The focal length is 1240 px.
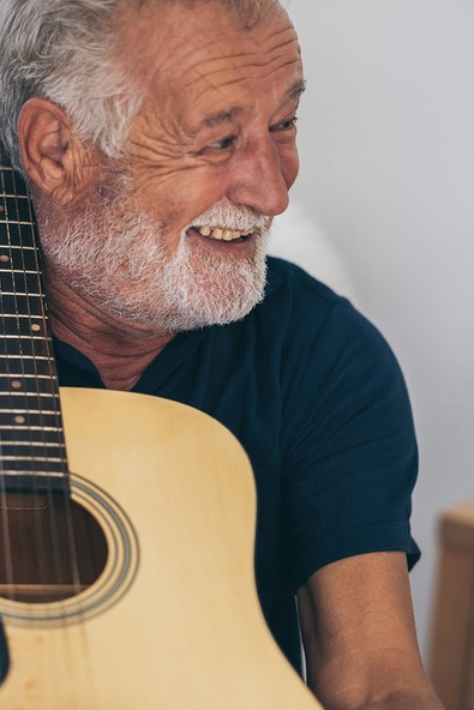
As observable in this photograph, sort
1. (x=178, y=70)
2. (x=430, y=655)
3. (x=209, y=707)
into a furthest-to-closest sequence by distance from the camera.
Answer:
(x=430, y=655)
(x=178, y=70)
(x=209, y=707)

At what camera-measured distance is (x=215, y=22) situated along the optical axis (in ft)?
3.69

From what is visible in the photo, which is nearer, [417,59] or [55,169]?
[55,169]

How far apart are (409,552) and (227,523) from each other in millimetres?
245

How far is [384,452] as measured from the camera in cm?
120

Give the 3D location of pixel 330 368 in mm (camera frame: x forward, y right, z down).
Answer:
(1252, 94, 14)

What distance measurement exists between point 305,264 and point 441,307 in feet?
1.80

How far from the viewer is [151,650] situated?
34.8 inches

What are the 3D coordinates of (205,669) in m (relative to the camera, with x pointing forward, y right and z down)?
(0.89, -0.02, 0.22)

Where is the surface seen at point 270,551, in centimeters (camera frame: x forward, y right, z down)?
(121, 3, 19)

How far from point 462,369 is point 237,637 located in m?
1.31

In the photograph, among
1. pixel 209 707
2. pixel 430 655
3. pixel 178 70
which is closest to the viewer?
pixel 209 707

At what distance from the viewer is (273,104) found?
1156 mm

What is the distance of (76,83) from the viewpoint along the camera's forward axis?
117 cm

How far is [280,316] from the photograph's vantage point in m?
1.29

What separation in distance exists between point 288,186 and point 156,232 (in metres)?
0.14

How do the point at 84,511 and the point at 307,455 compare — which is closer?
the point at 84,511

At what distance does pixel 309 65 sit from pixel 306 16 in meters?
0.08

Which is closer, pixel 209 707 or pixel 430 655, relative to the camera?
pixel 209 707

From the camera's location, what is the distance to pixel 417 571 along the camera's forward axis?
2.22 meters

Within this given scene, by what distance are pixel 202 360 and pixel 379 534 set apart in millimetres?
257

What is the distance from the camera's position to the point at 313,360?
4.12ft

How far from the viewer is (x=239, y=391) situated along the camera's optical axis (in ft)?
4.05
